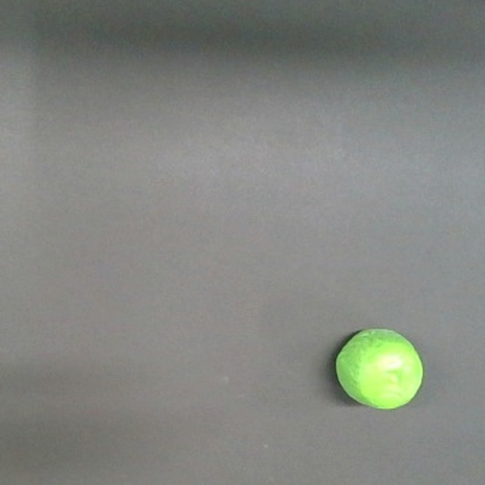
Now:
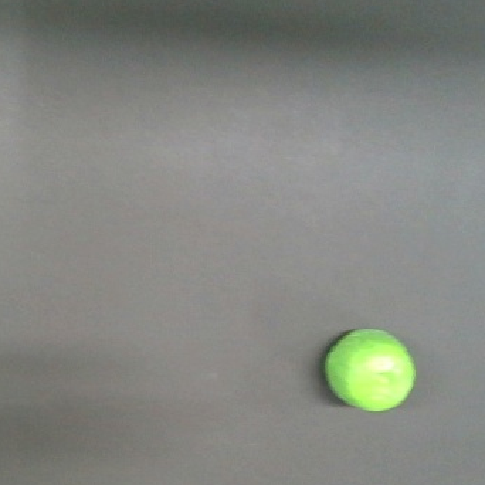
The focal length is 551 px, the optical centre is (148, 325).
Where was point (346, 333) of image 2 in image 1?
[355, 334]
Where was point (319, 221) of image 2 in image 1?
[325, 225]
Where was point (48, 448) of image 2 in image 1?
[65, 455]
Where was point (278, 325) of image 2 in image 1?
[288, 327]
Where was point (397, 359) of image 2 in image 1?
[406, 357]
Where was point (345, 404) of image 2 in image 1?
[355, 403]
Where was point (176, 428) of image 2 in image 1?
[190, 432]
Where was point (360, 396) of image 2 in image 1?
[371, 394]
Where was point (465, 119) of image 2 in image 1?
[464, 122]
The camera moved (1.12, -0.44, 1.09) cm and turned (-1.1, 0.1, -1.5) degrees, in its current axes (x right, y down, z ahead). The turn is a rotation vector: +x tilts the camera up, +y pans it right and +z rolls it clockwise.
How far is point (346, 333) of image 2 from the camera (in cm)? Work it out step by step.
In image 1: (355, 334)
Lens distortion: small
With the camera's turn undone = (355, 334) rotated by (1.1, -0.1, 1.5) degrees = (354, 329)
Shift in x = 354 - 346 = 8 px, too small to triangulate
Depth ≈ 54.6 cm
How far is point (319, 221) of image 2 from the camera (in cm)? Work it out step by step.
In image 1: (325, 225)
Lens distortion: small
With the camera's turn undone = (325, 225) rotated by (1.1, -0.1, 1.5) degrees = (327, 219)
Shift in x = 327 - 319 = 8 px, too small to triangulate
Depth ≈ 52.6 cm
